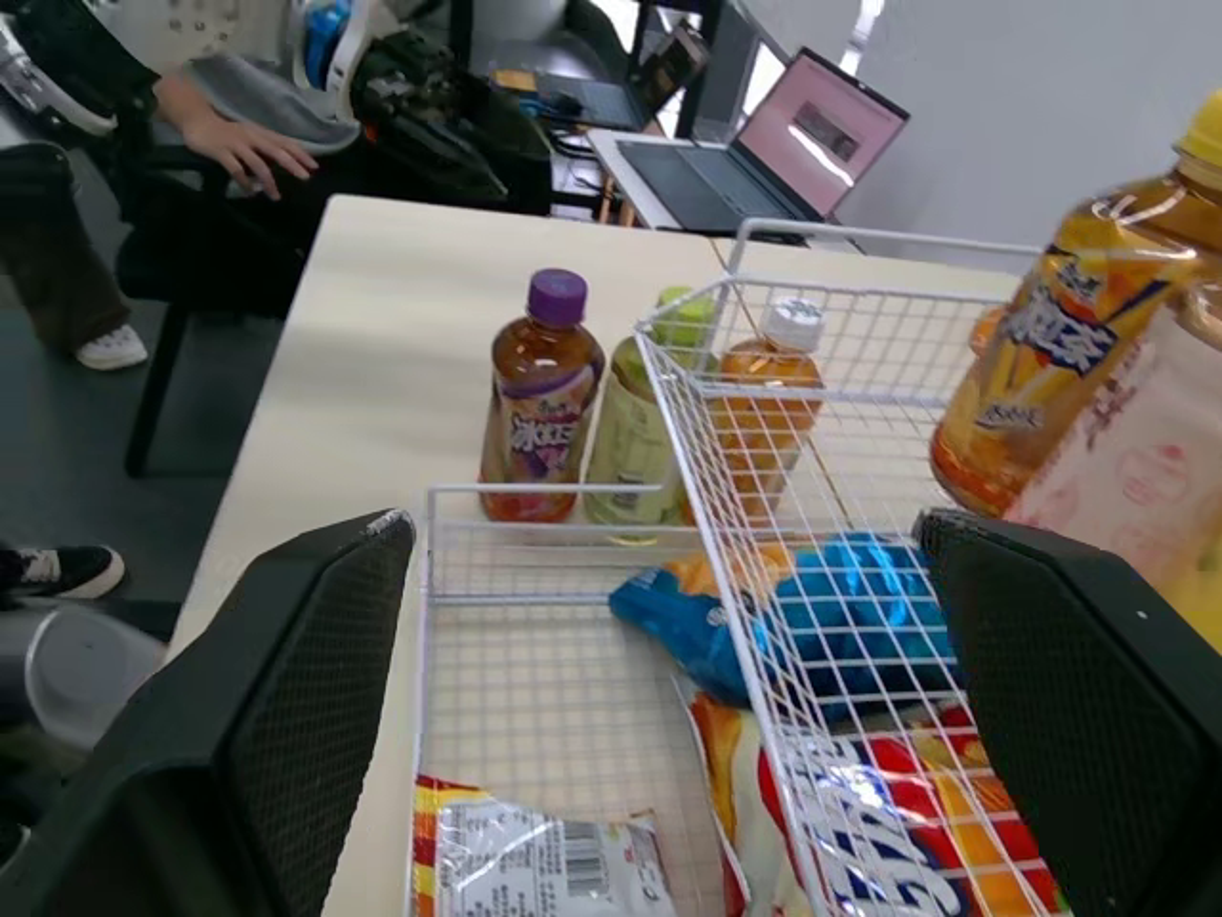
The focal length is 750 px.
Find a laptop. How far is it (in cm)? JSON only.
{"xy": [821, 128], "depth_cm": 122.3}
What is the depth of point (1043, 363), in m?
0.266
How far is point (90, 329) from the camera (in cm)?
149.9
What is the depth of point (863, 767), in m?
0.283
